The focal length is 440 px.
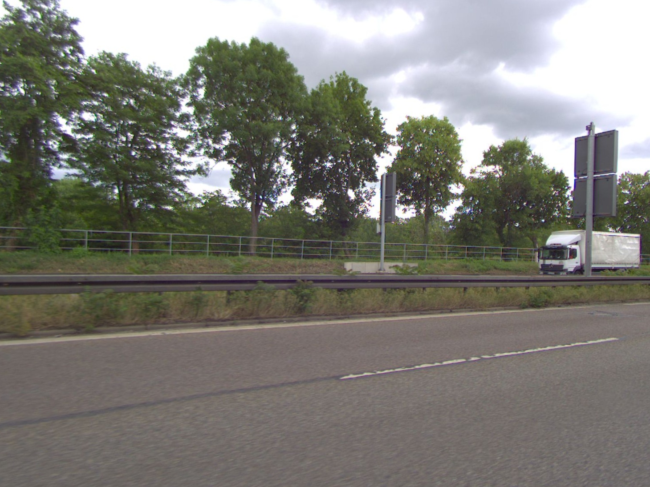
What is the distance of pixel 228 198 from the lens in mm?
34206

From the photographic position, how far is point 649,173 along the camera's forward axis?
2008 inches

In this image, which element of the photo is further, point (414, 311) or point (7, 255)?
point (7, 255)

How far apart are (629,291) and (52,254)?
24878 millimetres

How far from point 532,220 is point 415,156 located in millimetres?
16803

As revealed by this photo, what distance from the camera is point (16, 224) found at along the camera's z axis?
24622mm

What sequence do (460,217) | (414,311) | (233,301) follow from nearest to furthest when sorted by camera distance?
(233,301) < (414,311) < (460,217)

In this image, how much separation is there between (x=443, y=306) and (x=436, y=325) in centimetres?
261

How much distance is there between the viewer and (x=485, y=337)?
7414mm

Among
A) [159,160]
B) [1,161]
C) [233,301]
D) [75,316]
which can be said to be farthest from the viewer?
[159,160]

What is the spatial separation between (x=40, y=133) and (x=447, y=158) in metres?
29.6

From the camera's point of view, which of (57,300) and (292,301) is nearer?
(57,300)

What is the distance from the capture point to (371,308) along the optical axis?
1005cm

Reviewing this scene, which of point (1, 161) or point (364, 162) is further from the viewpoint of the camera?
point (364, 162)

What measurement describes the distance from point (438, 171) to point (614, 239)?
571 inches

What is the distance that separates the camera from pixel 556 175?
42932 mm

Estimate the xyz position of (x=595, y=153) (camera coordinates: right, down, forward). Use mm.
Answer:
(10240, -3294, 16226)

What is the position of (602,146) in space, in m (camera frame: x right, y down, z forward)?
(10.40, -3.50, 16.02)

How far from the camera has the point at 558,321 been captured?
30.6 ft

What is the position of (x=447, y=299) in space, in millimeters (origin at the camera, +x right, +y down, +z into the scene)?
(3199, 1397, 11318)

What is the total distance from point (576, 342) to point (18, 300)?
916cm

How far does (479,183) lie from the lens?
40433 mm

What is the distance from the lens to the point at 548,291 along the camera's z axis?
13.0m
